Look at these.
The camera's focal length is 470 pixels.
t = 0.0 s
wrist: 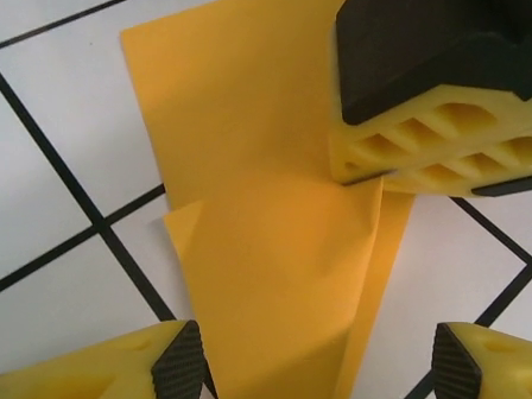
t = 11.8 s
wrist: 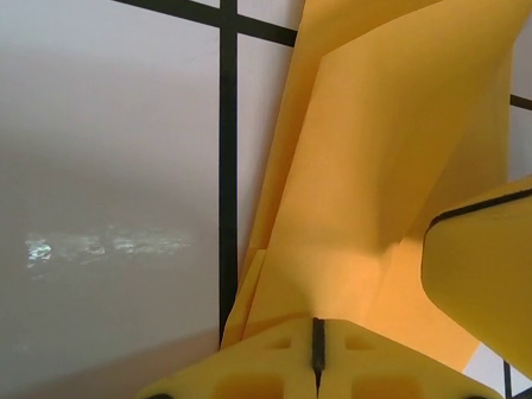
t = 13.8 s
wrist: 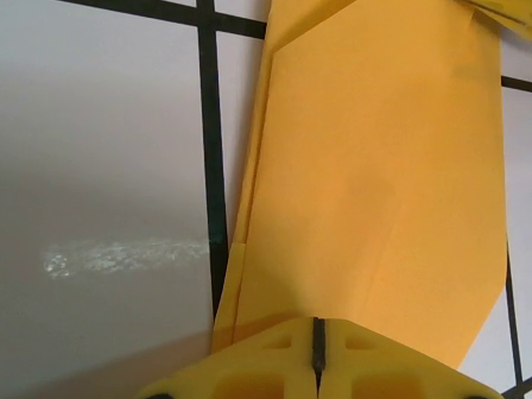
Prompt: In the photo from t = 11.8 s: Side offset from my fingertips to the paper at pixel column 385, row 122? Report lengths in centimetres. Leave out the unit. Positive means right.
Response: 1.6

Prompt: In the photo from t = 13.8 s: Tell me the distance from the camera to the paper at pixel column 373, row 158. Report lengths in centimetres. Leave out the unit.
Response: 11.3

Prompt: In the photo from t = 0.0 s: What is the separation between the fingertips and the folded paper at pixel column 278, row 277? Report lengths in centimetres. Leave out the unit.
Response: 4.8

